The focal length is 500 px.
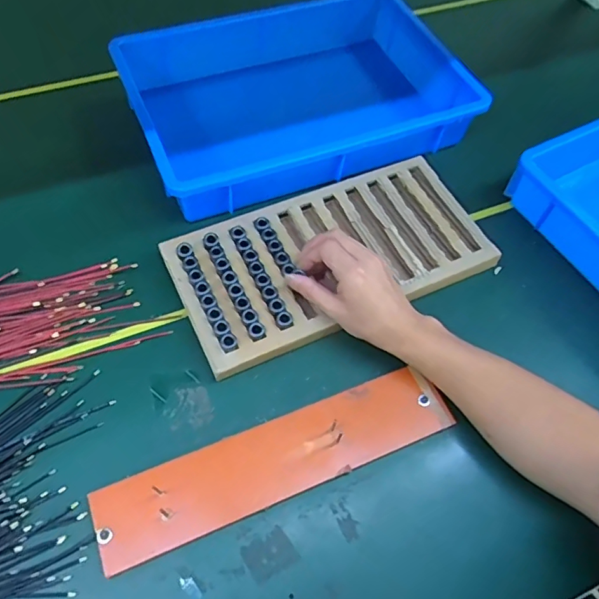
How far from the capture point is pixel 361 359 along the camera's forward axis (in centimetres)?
51.0

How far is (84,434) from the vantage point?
1.526 feet

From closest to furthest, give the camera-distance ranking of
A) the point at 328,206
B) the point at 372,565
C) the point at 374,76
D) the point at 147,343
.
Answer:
the point at 372,565
the point at 147,343
the point at 328,206
the point at 374,76

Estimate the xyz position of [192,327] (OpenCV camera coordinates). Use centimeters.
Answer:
(-11.2, 2.9, 51.3)

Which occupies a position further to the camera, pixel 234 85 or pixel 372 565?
pixel 234 85

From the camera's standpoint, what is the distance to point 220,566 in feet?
1.375

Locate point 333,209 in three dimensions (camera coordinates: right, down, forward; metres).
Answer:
(0.040, -0.107, 0.594)

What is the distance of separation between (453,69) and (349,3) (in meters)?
0.176

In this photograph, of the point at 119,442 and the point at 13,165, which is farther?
the point at 13,165

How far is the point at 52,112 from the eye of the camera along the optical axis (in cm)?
61.7

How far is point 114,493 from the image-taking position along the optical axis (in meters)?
0.431

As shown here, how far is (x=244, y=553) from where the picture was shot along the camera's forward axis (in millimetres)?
426

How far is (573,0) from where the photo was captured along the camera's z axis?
30.31 inches

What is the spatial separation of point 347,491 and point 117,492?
0.674 ft

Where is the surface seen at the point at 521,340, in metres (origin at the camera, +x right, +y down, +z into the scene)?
(0.252, 0.046, 0.569)

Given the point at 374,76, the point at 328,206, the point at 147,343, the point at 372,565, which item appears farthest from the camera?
the point at 374,76

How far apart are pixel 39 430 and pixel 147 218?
26.0cm

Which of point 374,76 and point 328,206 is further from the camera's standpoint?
point 374,76

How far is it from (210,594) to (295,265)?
0.315 m

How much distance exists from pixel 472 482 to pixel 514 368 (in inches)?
4.40

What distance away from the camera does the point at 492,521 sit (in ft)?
1.459

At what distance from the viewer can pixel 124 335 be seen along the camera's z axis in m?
0.517

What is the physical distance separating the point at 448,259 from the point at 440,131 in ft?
0.572
